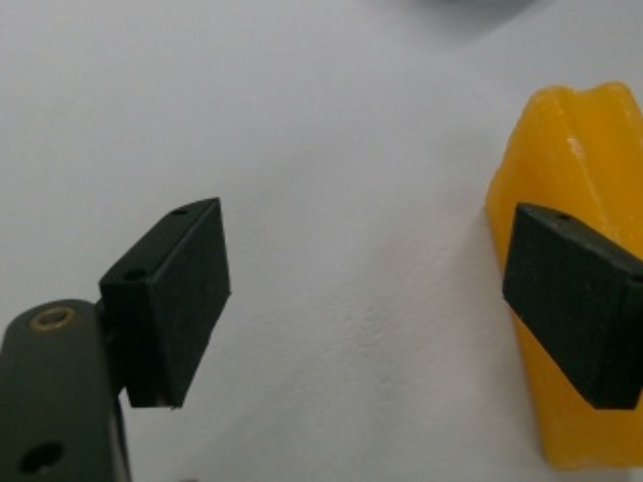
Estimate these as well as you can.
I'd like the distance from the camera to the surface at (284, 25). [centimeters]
25.9
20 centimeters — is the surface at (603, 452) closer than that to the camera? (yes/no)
Yes.
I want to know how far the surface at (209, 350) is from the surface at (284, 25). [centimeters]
19.5
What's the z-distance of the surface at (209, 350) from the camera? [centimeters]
16.6
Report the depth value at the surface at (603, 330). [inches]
2.9
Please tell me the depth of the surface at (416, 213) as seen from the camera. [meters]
0.191
